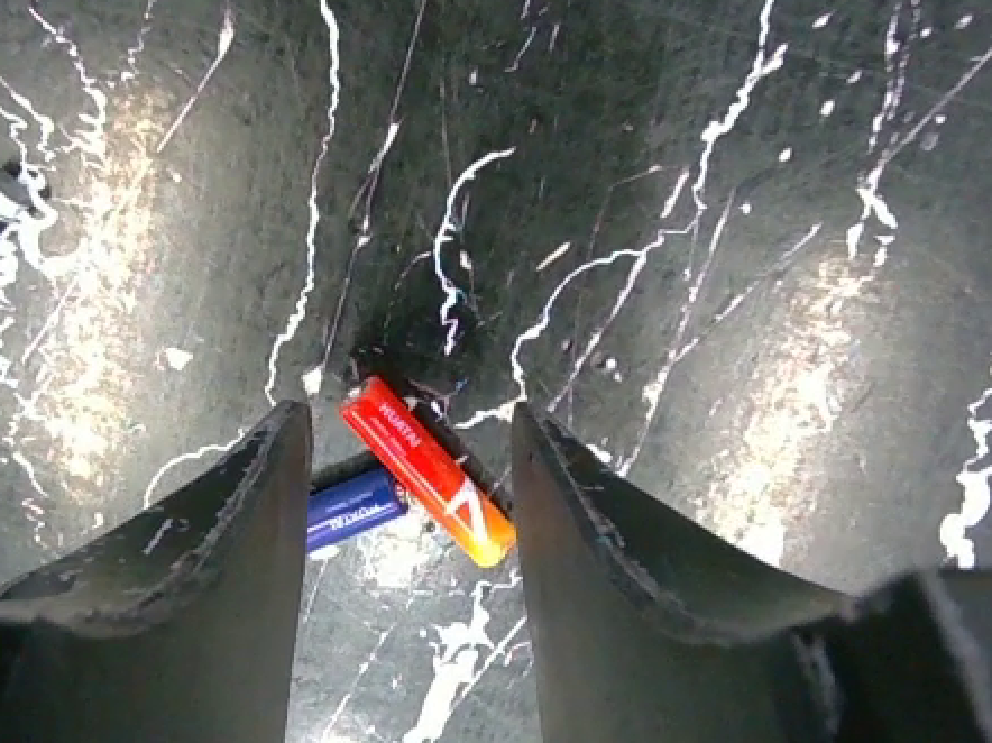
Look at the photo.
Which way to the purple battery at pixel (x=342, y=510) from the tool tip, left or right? Easy: left.
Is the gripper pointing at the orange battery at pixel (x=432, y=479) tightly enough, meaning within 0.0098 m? no
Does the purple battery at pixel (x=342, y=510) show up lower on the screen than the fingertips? Yes.
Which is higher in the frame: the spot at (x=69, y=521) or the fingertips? In the frame, the fingertips appear higher than the spot at (x=69, y=521).
